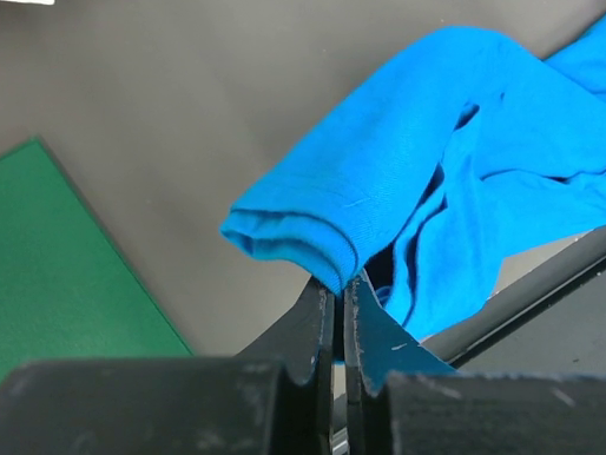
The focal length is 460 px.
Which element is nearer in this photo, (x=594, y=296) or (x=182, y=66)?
(x=182, y=66)

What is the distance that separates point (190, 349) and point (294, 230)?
31.3cm

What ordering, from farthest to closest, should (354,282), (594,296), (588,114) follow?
1. (594,296)
2. (588,114)
3. (354,282)

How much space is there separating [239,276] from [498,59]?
0.891 feet

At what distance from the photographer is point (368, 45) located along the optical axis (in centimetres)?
39.1

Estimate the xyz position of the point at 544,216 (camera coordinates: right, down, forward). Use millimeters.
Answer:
(211, -10, 386)

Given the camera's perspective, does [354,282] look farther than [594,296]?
No

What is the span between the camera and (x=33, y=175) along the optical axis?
36.9 cm

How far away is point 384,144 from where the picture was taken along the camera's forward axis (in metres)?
0.169

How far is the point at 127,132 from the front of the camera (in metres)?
0.388

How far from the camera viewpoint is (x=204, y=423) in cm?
3.2

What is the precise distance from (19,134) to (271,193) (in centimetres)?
33.0

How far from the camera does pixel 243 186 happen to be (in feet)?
1.308

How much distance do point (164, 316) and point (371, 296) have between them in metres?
0.321

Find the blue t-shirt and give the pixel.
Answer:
(448, 184)

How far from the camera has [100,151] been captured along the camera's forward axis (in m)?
0.389

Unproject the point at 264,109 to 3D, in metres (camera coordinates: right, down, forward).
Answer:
(-0.032, -0.100, 0.392)

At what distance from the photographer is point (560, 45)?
400mm
